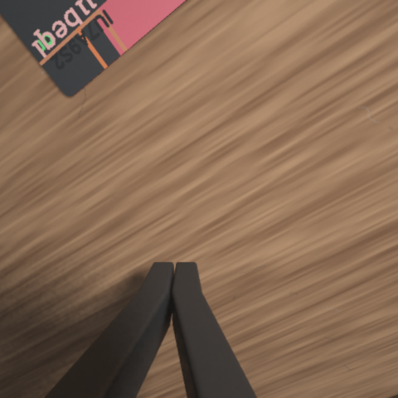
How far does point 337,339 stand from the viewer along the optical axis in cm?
13.8

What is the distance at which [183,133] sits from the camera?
10.9 centimetres

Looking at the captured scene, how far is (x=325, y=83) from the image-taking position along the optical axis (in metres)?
0.10

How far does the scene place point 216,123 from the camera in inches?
4.23

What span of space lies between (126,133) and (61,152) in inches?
1.08

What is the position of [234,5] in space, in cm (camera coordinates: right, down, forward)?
(1.2, -6.4, 9.5)

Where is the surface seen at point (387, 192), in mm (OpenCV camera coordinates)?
(74, -2, 114)

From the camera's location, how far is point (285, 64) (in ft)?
0.33

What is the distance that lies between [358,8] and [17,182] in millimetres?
140

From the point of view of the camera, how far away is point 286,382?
0.484ft

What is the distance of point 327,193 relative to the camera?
11.5 cm

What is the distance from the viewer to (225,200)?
11.7 cm

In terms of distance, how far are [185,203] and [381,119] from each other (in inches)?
3.10

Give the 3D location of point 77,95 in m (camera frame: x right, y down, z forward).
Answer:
(-0.045, -0.038, 0.106)

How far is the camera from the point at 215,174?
11.4cm
